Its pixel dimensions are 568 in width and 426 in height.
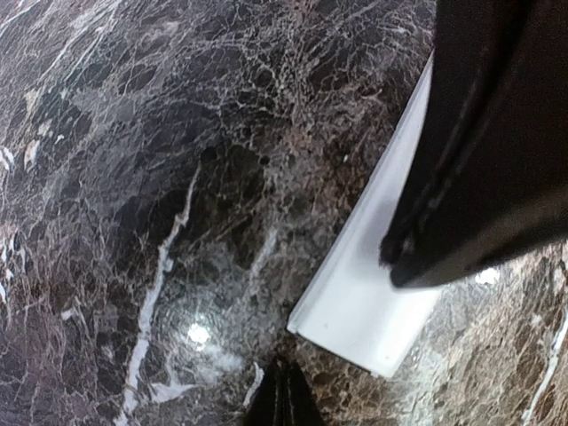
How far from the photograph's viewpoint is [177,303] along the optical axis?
102 millimetres

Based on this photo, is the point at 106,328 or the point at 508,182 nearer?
the point at 508,182

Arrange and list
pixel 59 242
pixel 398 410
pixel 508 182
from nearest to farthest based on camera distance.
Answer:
pixel 508 182 < pixel 398 410 < pixel 59 242

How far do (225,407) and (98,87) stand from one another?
14.7cm

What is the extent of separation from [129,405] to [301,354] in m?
0.08

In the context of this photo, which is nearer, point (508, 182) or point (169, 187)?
point (508, 182)

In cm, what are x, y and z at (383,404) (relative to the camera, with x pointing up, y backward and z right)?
(-6.9, -9.1, 3.9)

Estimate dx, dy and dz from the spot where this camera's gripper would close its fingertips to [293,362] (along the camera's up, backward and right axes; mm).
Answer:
(3, -4, 3)

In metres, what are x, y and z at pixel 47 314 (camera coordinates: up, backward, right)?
(-0.047, -0.108, -0.106)

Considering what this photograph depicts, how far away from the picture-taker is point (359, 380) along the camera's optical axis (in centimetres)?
9.3

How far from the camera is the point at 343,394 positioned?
0.305 ft

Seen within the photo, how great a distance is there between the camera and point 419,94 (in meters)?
0.10

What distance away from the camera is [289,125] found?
10.5cm

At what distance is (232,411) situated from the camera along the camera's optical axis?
9.6cm

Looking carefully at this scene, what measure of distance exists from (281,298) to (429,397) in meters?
0.07

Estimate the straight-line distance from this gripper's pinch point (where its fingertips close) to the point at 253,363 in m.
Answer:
0.01

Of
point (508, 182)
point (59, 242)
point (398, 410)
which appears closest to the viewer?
point (508, 182)

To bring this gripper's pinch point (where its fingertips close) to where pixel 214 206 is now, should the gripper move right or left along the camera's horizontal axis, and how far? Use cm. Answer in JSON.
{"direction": "left", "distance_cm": 2.4}

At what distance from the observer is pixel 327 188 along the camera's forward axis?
10.1 centimetres

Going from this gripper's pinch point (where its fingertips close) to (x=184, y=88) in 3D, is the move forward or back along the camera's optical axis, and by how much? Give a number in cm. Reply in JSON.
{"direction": "forward", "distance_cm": 1.9}

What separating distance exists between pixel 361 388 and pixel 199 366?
0.06m

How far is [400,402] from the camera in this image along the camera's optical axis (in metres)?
0.09

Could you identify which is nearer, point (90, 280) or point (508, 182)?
point (508, 182)

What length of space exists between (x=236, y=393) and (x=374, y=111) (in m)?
0.11

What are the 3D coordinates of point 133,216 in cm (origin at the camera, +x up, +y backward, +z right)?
(-0.1, -10.8, -5.4)

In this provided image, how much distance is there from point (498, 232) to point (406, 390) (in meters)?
0.09

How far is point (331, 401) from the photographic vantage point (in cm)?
9.3
